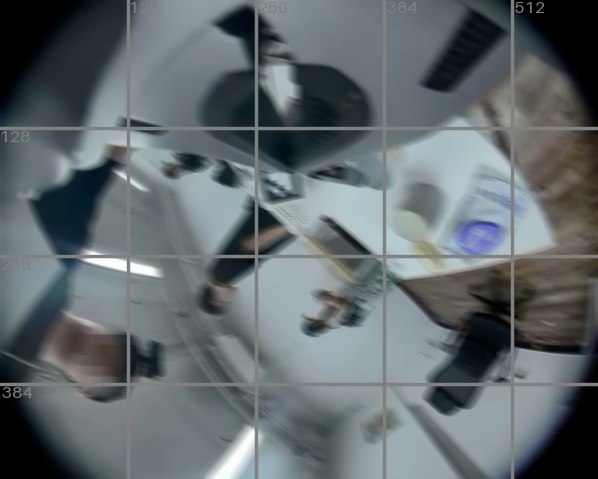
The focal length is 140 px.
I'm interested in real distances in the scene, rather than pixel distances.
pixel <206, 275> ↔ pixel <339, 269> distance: 9.7 feet
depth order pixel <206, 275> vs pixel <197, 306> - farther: Pixel <206, 275>
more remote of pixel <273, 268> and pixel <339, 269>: Pixel <273, 268>
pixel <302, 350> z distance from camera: 6.9 feet
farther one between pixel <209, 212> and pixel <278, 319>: Pixel <209, 212>
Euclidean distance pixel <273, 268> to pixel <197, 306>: 6.0 feet
